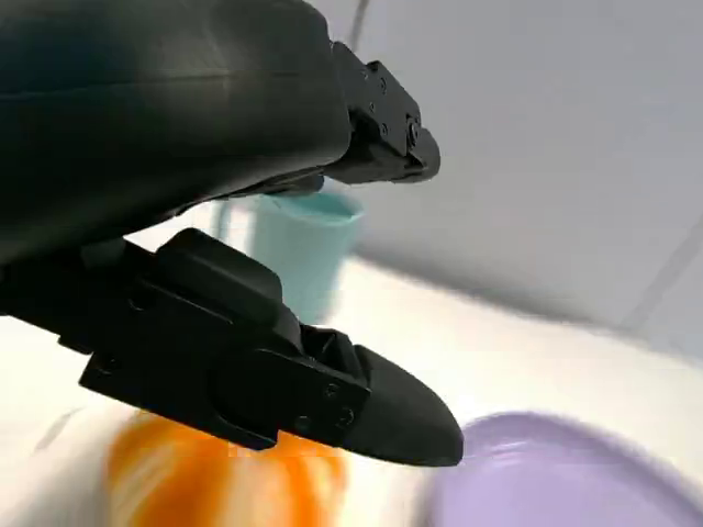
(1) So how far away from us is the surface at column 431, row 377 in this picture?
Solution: 12.9 in.
